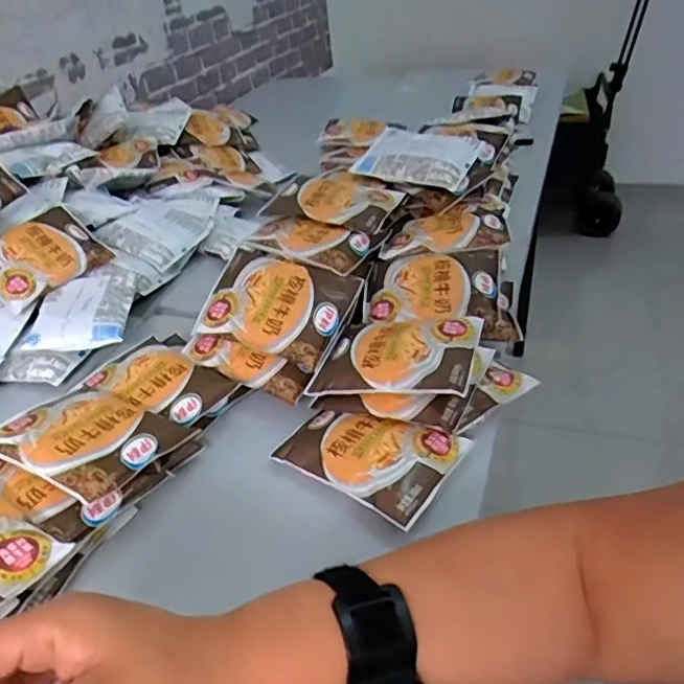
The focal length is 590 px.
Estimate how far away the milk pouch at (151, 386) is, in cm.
52.0
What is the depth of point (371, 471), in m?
0.453
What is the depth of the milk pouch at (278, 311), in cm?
54.8
